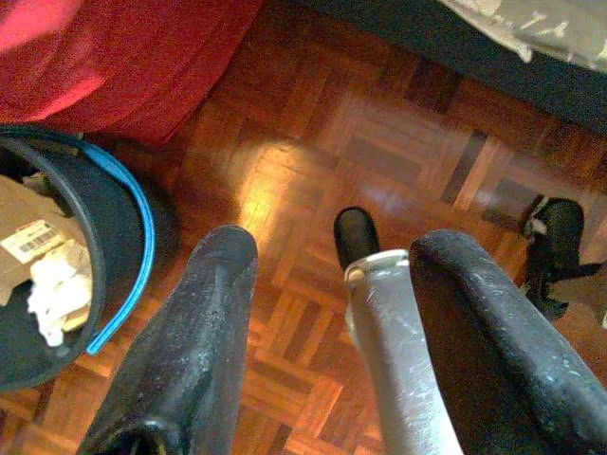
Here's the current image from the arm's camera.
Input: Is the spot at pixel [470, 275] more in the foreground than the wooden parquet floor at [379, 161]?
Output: yep
